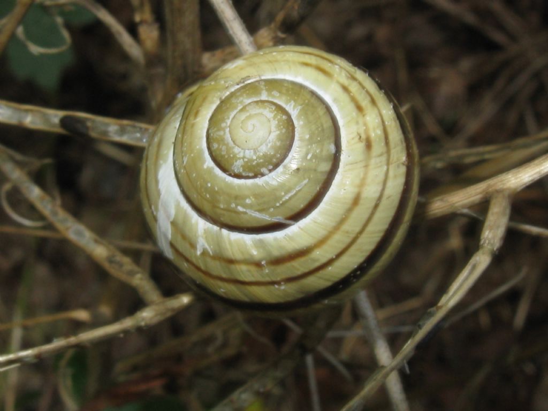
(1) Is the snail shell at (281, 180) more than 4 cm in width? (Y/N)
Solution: N
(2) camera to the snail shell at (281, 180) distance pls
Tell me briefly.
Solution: I'd say 6.2 cm.
